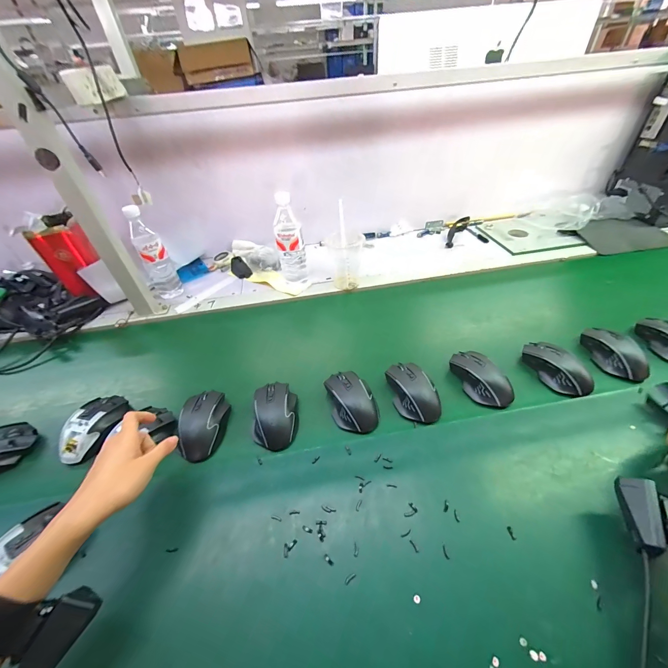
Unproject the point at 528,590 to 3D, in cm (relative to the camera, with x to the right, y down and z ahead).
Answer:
(20.8, 27.3, 32.1)

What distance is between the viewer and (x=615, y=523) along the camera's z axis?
1.160ft

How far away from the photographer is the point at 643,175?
0.877 meters

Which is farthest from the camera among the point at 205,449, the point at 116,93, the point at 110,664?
the point at 116,93

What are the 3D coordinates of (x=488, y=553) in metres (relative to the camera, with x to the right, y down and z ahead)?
(0.178, 0.252, 0.346)

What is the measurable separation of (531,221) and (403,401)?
2.873ft

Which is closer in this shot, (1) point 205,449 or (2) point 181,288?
(1) point 205,449

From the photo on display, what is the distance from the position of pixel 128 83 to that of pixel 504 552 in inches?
45.28

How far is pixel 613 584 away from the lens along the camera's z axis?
31.7cm

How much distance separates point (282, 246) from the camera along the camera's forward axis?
0.710 m

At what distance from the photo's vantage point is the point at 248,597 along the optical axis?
33.1cm

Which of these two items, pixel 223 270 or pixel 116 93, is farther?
pixel 223 270

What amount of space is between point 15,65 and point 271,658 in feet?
2.603

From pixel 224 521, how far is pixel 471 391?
42.1cm

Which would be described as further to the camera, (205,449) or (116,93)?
(116,93)

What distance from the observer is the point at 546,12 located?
33.43 inches

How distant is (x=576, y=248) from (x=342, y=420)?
825 millimetres

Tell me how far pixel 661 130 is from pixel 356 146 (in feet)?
2.730

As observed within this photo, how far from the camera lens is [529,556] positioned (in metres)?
0.341

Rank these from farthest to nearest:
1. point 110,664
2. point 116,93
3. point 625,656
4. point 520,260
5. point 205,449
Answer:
point 520,260
point 116,93
point 205,449
point 110,664
point 625,656

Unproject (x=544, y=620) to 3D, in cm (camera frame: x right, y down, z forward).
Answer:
(21.3, 29.0, 30.5)

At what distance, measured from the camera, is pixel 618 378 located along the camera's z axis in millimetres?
522

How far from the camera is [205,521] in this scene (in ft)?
1.287
